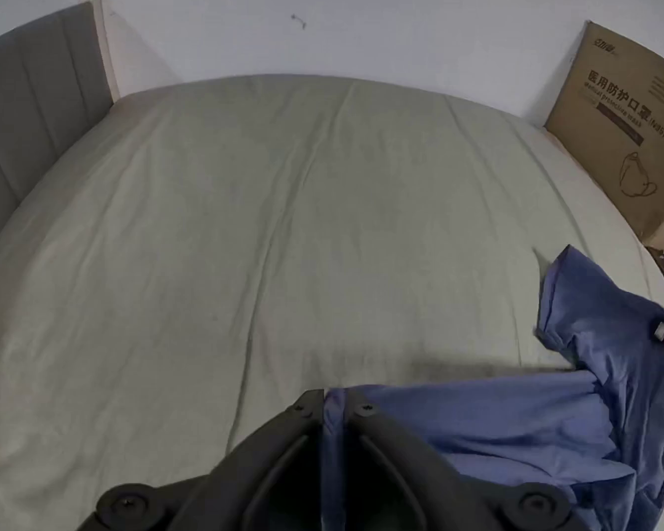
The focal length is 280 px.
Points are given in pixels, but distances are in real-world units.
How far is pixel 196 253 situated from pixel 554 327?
0.408 m

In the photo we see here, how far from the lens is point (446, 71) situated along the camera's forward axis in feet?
2.282

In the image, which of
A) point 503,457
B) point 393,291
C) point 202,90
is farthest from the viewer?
point 202,90

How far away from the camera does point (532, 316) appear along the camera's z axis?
0.882 ft

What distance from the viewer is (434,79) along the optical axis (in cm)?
72.0

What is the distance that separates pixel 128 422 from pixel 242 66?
86.7 centimetres

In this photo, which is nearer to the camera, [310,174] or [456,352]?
[456,352]

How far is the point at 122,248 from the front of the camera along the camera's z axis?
27.4 cm

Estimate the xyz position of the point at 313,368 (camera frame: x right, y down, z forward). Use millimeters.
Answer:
(-15, 84, 220)

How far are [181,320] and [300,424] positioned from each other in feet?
0.644

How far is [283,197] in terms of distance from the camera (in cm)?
34.1

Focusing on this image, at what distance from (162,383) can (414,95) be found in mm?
834

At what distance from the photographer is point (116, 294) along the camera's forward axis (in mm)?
238

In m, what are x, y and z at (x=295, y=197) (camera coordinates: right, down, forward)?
(-0.045, -0.085, 0.343)

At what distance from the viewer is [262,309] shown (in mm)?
248

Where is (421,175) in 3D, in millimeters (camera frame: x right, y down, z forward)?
(136, -138, 404)

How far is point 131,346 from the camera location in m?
0.209

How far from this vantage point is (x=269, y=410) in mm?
195

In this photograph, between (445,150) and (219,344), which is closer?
(219,344)

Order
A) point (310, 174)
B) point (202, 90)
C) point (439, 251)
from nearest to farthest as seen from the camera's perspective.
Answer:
point (439, 251) < point (310, 174) < point (202, 90)

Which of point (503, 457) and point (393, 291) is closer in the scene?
point (503, 457)

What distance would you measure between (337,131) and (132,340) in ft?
1.454

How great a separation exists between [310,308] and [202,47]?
826 mm
